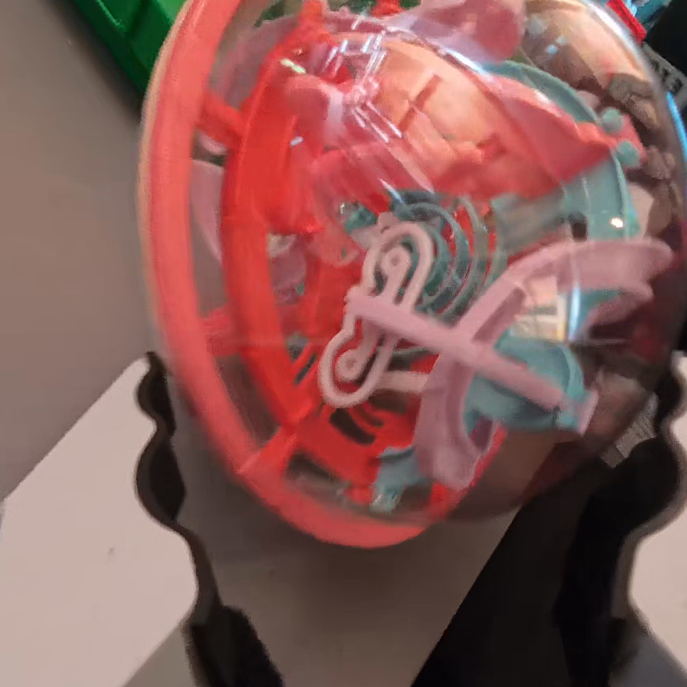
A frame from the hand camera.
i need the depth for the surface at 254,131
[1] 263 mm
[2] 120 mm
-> [2] 120 mm
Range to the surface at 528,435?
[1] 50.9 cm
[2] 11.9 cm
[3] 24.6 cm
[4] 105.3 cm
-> [2] 11.9 cm
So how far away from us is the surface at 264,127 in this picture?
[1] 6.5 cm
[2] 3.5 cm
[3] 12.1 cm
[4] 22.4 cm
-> [3] 12.1 cm
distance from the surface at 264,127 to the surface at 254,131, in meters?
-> 0.002 m
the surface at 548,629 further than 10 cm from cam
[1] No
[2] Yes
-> [2] Yes
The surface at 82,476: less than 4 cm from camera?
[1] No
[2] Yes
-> [1] No
